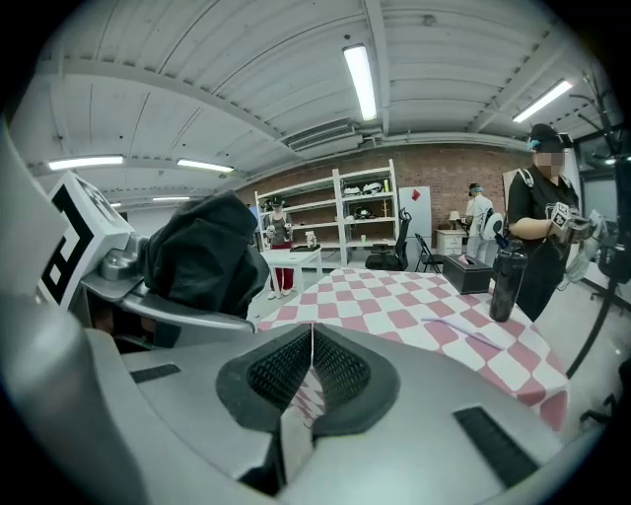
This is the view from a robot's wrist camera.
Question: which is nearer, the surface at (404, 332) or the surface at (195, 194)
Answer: Going with the surface at (404, 332).

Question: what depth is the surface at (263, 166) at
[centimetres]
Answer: Close to 386 cm.

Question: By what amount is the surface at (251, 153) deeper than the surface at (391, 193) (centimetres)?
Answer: Something like 71 cm.

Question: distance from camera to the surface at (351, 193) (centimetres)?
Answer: The depth is 272 cm.

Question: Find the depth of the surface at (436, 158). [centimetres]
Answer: Depth: 234 cm.

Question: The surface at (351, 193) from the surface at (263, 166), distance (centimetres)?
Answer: About 283 cm, straight-line.

